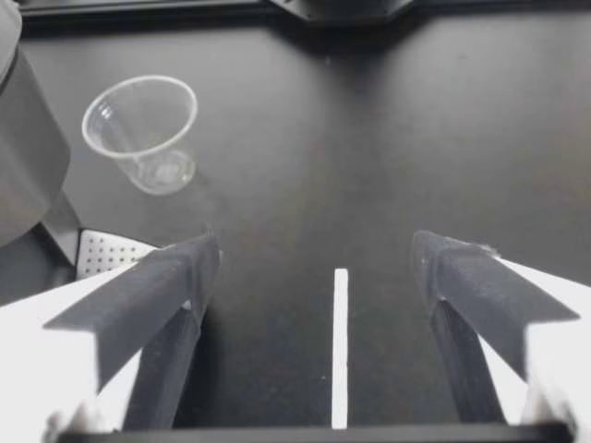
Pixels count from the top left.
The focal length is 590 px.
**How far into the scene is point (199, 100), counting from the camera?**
57.6 cm

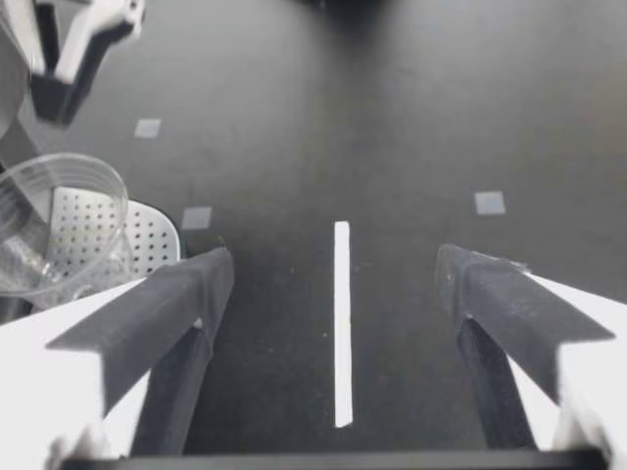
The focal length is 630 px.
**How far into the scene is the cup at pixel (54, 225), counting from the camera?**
42.5 cm

